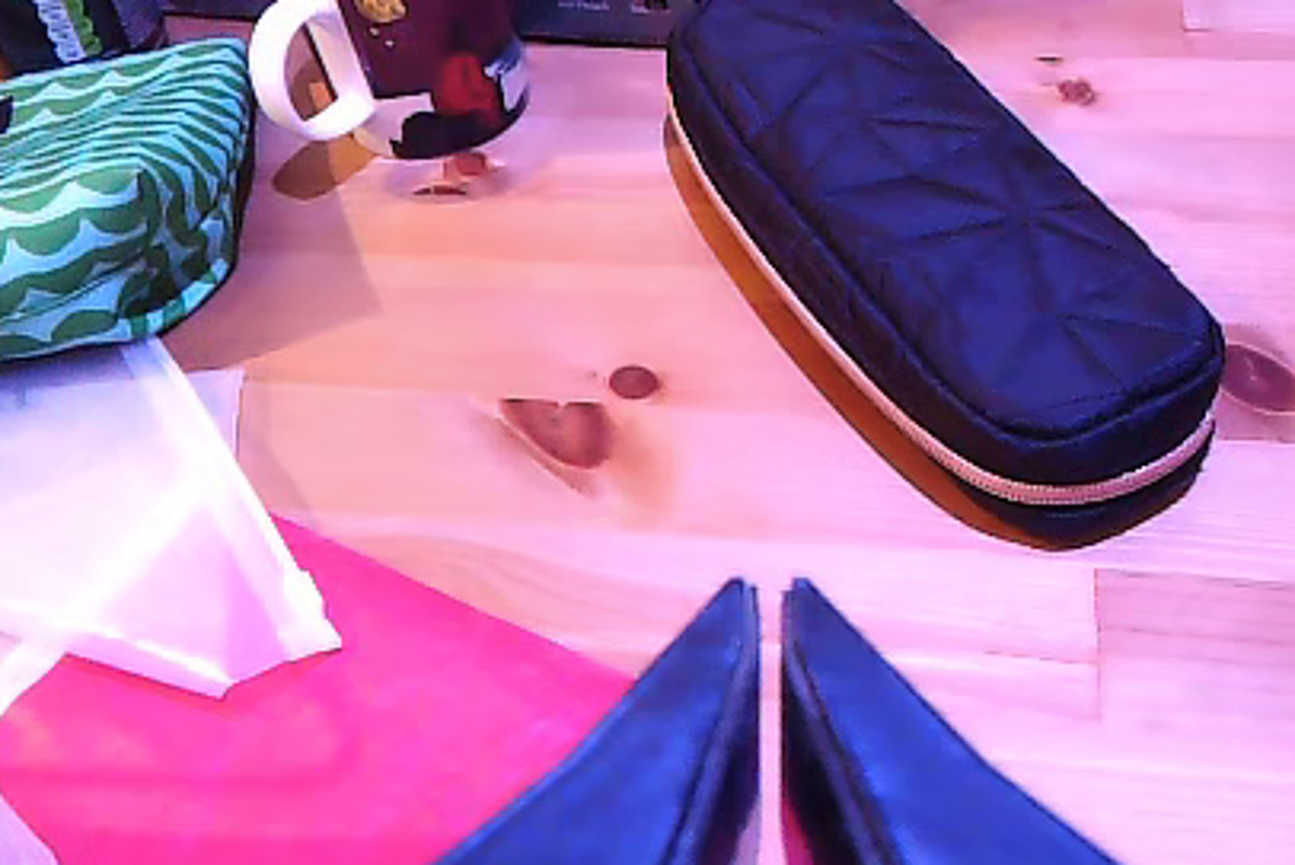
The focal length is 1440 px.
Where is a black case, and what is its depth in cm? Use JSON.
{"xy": [974, 288], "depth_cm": 37.8}
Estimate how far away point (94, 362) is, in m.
0.44
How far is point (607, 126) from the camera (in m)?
0.52
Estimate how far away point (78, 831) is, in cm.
33.3
